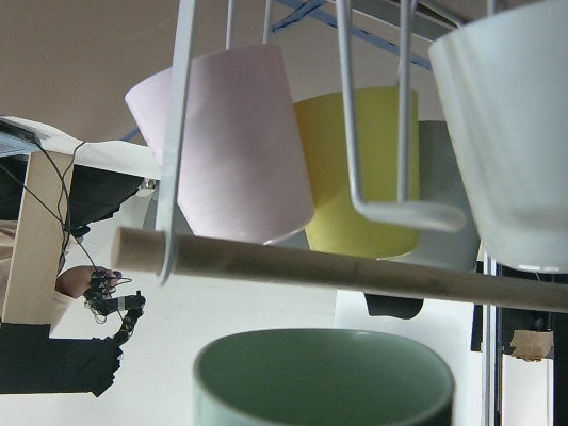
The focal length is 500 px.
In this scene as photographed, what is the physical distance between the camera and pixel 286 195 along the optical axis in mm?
212

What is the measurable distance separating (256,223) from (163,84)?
6.8cm

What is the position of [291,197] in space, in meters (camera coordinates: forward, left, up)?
(0.215, -0.003, 0.007)

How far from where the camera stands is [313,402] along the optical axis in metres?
0.162

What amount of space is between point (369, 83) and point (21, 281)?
999mm

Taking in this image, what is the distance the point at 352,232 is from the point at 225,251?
0.097 m

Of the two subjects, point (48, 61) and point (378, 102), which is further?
point (48, 61)

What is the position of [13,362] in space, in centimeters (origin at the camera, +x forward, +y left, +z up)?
(108.1, 59.2, -32.8)

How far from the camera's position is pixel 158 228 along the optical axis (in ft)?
0.514

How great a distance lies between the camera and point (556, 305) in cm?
23.7

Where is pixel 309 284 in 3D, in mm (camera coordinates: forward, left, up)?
(176, -9, -25)

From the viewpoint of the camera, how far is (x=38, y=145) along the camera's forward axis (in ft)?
3.297

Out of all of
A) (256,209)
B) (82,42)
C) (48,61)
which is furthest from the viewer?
(48,61)

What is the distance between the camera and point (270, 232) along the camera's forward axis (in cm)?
21.3

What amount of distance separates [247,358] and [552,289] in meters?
0.158

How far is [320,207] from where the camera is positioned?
0.805 ft

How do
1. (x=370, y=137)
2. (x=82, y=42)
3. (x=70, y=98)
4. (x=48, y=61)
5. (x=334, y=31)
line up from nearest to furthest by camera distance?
(x=370, y=137), (x=334, y=31), (x=82, y=42), (x=48, y=61), (x=70, y=98)

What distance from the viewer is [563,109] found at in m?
0.150

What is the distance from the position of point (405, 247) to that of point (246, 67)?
0.119 metres

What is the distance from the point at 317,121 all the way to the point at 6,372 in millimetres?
1108

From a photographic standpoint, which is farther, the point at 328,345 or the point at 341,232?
the point at 341,232

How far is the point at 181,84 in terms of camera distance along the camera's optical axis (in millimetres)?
157

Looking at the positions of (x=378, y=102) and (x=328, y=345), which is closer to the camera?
(x=328, y=345)
